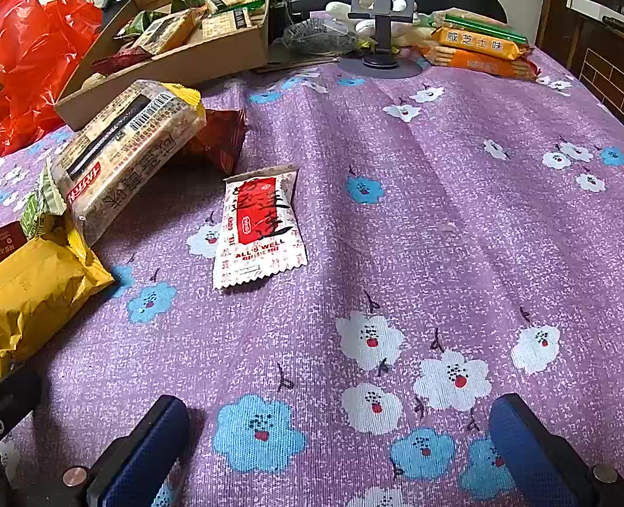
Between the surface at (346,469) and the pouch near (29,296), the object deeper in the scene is the pouch near (29,296).
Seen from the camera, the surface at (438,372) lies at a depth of 113 mm.
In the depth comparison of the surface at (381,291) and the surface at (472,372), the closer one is the surface at (472,372).
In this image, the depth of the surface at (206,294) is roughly 143 mm.
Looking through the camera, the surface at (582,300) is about 119 mm away.
